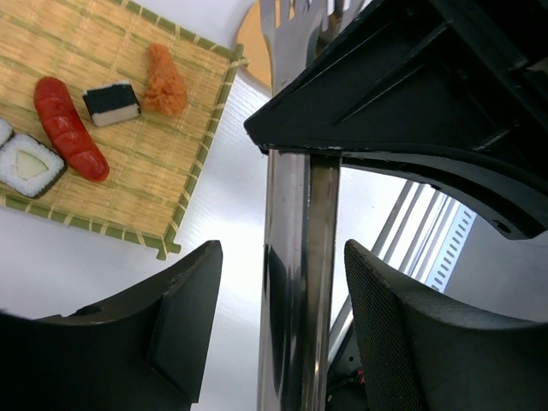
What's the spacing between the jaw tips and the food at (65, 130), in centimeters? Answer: The distance from the fingertips to the food at (65, 130) is 22.6 centimeters.
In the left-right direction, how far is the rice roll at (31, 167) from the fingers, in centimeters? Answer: The horizontal offset in the image from the tool tip to the rice roll at (31, 167) is 19.8 centimeters left.
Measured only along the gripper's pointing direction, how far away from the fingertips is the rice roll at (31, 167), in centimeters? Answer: The approach-axis offset between the TCP and the rice roll at (31, 167) is 10.9 centimeters.
